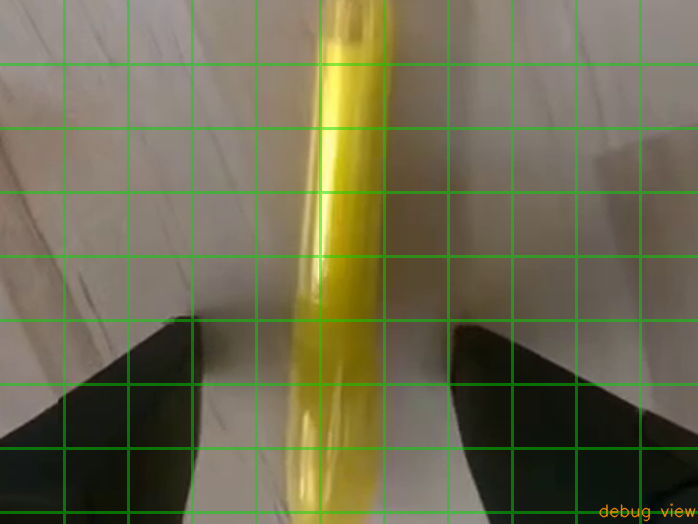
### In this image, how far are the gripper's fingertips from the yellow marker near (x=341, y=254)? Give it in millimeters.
23 mm

